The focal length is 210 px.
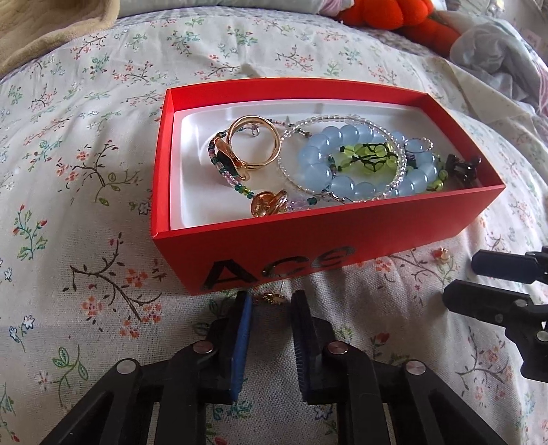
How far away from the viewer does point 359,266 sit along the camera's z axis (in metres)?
0.13

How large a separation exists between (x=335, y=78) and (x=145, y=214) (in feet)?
1.06

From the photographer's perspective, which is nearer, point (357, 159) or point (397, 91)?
point (357, 159)

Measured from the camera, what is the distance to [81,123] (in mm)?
166

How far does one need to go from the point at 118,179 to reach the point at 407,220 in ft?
0.54

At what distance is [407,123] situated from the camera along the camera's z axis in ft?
0.47

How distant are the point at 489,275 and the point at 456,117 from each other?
0.876ft

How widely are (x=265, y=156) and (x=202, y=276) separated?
0.203 ft

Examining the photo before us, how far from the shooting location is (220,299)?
0.11 m

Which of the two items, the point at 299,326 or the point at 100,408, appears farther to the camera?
the point at 299,326

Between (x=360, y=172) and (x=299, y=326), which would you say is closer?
(x=299, y=326)

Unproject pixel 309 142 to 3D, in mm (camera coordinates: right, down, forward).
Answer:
(17, -43, 117)

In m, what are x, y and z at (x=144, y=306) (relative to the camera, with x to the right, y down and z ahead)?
(-0.061, 0.036, 0.103)

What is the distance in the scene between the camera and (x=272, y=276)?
115 millimetres

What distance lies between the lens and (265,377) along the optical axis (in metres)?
0.10

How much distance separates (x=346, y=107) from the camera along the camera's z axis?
139 millimetres

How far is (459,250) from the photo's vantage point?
0.14 metres
